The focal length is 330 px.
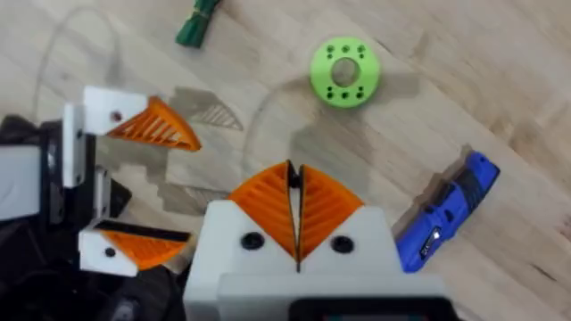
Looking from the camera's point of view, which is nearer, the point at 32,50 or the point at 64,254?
the point at 64,254

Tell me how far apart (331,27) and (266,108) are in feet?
0.445

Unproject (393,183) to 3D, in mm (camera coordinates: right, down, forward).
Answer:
(148, 39, 462)

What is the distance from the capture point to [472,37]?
1.383 ft

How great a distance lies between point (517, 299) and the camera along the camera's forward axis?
0.492 metres

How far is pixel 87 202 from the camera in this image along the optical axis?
0.304 m

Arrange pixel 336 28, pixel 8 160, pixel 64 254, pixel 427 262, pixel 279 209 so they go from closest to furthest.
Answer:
pixel 279 209
pixel 8 160
pixel 64 254
pixel 336 28
pixel 427 262

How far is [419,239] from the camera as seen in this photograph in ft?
1.426

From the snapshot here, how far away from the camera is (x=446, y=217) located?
430 mm

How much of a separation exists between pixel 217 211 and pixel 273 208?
2.7 cm

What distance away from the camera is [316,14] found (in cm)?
42.1

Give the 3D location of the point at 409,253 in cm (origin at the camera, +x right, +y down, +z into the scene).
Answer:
(16.0, 13.2, 43.7)

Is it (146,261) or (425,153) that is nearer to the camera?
(146,261)

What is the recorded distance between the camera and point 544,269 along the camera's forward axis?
48.1 cm

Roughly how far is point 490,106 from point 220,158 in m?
0.374

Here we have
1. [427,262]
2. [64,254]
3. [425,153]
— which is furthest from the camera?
[427,262]

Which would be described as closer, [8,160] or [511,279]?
[8,160]

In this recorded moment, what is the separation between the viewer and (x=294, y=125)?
0.450 metres

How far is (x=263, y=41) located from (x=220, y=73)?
71mm

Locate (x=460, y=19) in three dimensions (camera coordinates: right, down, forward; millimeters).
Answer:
(219, -175, 417)

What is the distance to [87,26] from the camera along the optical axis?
43.2cm

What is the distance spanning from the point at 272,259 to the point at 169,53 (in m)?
0.388

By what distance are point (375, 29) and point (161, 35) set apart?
11.02 inches
